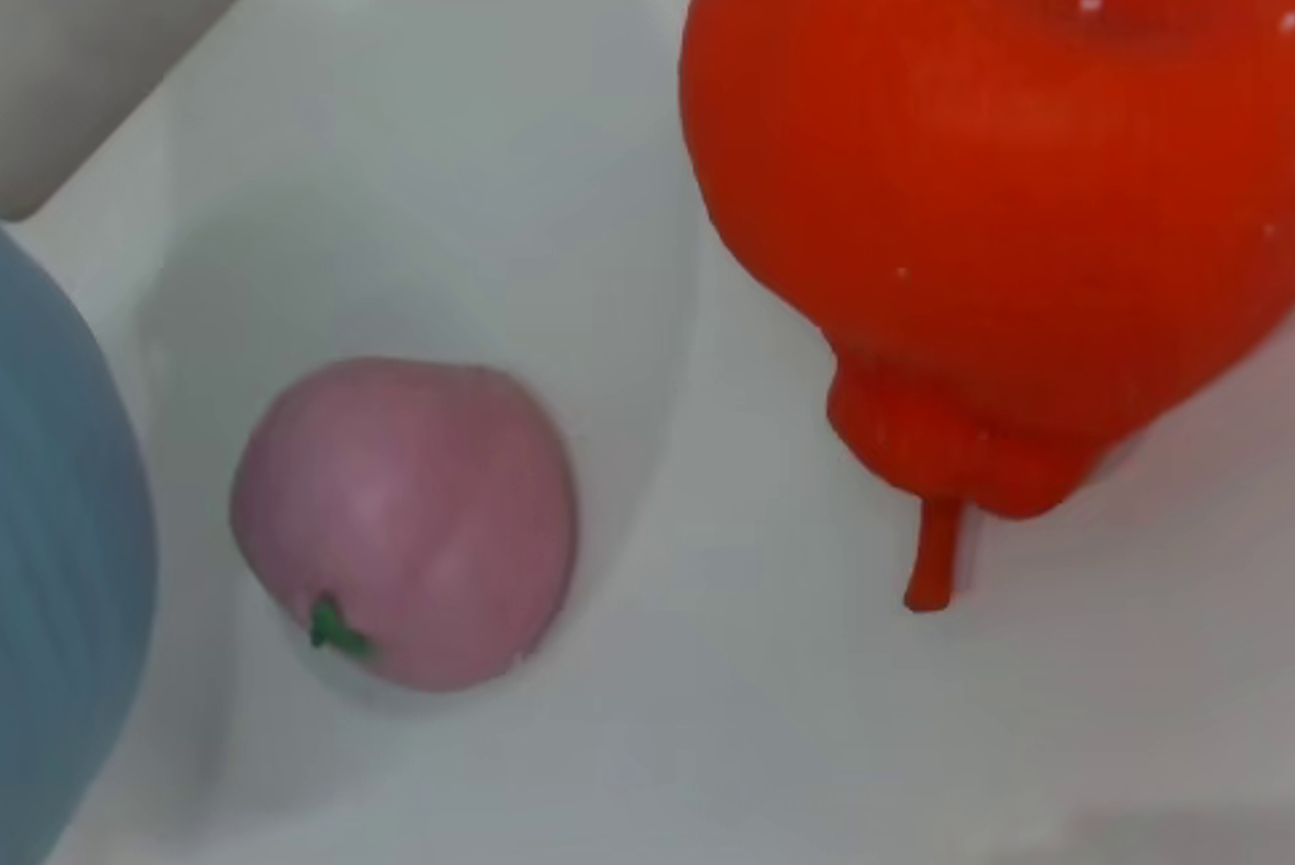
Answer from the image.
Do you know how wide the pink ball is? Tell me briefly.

For the pink ball, the width is 6.3 cm.

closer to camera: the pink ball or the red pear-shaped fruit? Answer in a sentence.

Between the pink ball and the red pear-shaped fruit, the one closer to the camera is the red pear-shaped fruit.

